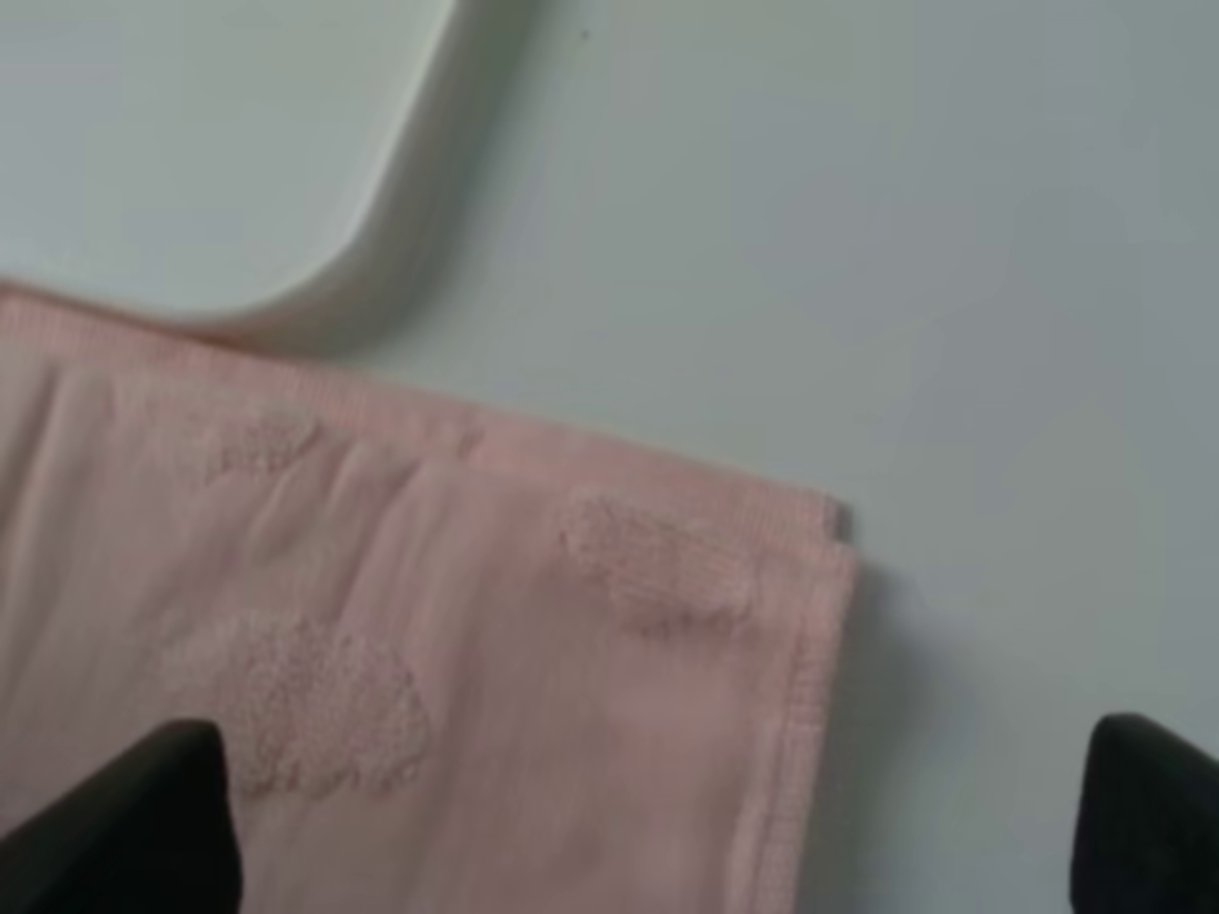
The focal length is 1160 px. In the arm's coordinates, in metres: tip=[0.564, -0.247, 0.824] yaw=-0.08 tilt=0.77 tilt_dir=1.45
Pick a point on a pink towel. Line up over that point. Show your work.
Pink towel: pixel (530, 684)
Where the gripper would land: (593, 815)
Gap right in the image: about -0.011 m
Gap up in the image: about 0.022 m
Image right, in the arm's axes = (cos(yaw), sin(yaw)) = (cos(-0.08), sin(-0.08)) = (0.997, -0.080)
Image up, in the arm's axes = (-sin(yaw), cos(yaw)) = (0.080, 0.997)
Move = gap right * image right + gap up * image up = -0.011 * (0.997, -0.080) + 0.022 * (0.080, 0.997) = (-0.009, 0.023) m
New position = tip + move = (0.564, -0.247) + (-0.009, 0.023) = (0.555, -0.224) m
Length of the move = sqrt((-0.009)^2 + 0.023^2) = 0.025 m
Lined up before the move (within 0.02 m)? 0.025 >= 0.02, so no
